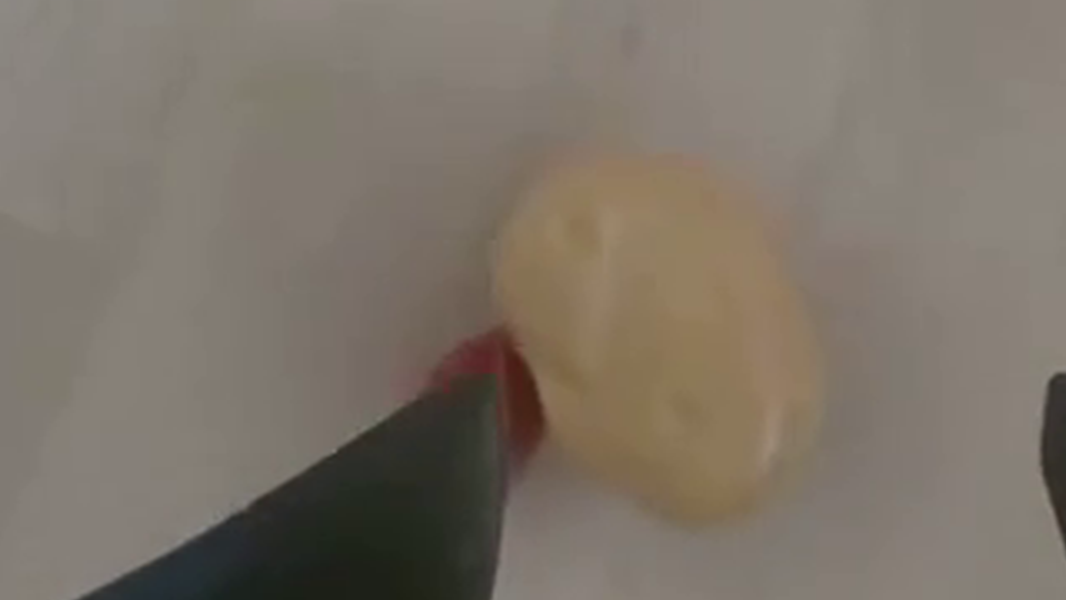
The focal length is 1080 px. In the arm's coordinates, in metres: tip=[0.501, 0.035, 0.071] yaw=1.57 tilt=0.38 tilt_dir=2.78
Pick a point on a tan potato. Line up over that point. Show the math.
Tan potato: at (651, 305)
Going straight down, the gripper lands at: (688, 378)
Error right in the image: about -0.005 m
Error up in the image: about 0.010 m
Image right, in the arm's axes = (cos(yaw), sin(yaw)) = (cos(1.57), sin(1.57)) = (0.001, 1.000)
Image up, in the arm's axes = (-sin(yaw), cos(yaw)) = (-1.000, 0.001)
Move = error right * image right + error up * image up = -0.005 * (0.001, 1.000) + 0.010 * (-1.000, 0.001) = (-0.010, -0.005) m
New position = tip + move = (0.501, 0.035) + (-0.010, -0.005) = (0.491, 0.030) m
Distance to move = sqrt((-0.010)^2 + (-0.005)^2) = 0.011 m
Already lined up (within 0.02 m)? 0.011 < 0.02, so yes
